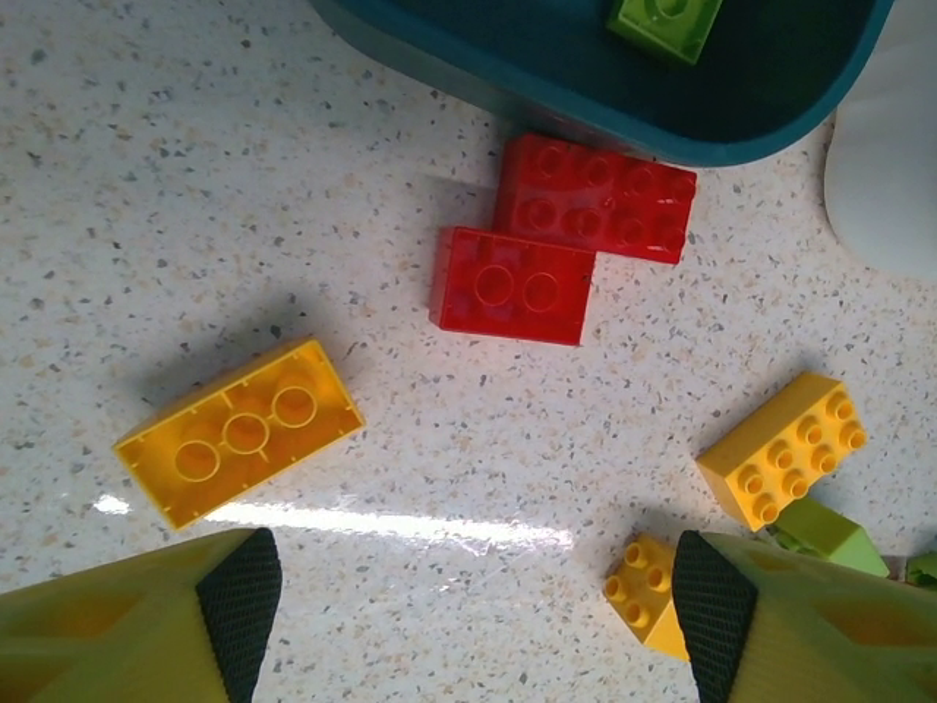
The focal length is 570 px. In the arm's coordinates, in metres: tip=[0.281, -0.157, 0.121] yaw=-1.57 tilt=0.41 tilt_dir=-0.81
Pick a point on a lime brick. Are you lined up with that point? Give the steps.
Lime brick: at (666, 22)
Where the gripper would land: (381, 392)
Error right in the picture: about 0.095 m
Error up in the picture: about 0.122 m
Picture right, in the arm's axes = (cos(yaw), sin(yaw)) = (cos(-1.57), sin(-1.57)) = (0.001, -1.000)
Picture up, in the arm's axes = (-sin(yaw), cos(yaw)) = (1.000, 0.001)
Move = error right * picture right + error up * picture up = 0.095 * (0.001, -1.000) + 0.122 * (1.000, 0.001) = (0.122, -0.095) m
New position = tip + move = (0.281, -0.157) + (0.122, -0.095) = (0.403, -0.252) m
Distance to move = sqrt(0.122^2 + (-0.095)^2) = 0.155 m
Lined up (within 0.02 m)? 0.155 >= 0.02, so no
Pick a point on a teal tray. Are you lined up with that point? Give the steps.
Teal tray: at (586, 103)
Where the gripper would land: (381, 392)
Error right in the picture: about 0.039 m
Error up in the picture: about 0.082 m
Picture right, in the arm's axes = (cos(yaw), sin(yaw)) = (cos(-1.57), sin(-1.57)) = (0.001, -1.000)
Picture up, in the arm's axes = (-sin(yaw), cos(yaw)) = (1.000, 0.001)
Move = error right * picture right + error up * picture up = 0.039 * (0.001, -1.000) + 0.082 * (1.000, 0.001) = (0.082, -0.039) m
New position = tip + move = (0.281, -0.157) + (0.082, -0.039) = (0.363, -0.196) m
Distance to move = sqrt(0.082^2 + (-0.039)^2) = 0.091 m
Lined up (within 0.02 m)? 0.091 >= 0.02, so no
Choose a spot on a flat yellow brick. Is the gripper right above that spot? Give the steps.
Flat yellow brick: at (242, 431)
Where the gripper would land: (381, 392)
Error right in the picture: about -0.044 m
Error up in the picture: about -0.003 m
Picture right, in the arm's axes = (cos(yaw), sin(yaw)) = (cos(-1.57), sin(-1.57)) = (0.001, -1.000)
Picture up, in the arm's axes = (-sin(yaw), cos(yaw)) = (1.000, 0.001)
Move = error right * picture right + error up * picture up = -0.044 * (0.001, -1.000) + (-0.003) * (1.000, 0.001) = (-0.003, 0.044) m
New position = tip + move = (0.281, -0.157) + (-0.003, 0.044) = (0.278, -0.113) m
Distance to move = sqrt((-0.003)^2 + 0.044^2) = 0.044 m
Lined up (within 0.02 m)? 0.044 >= 0.02, so no
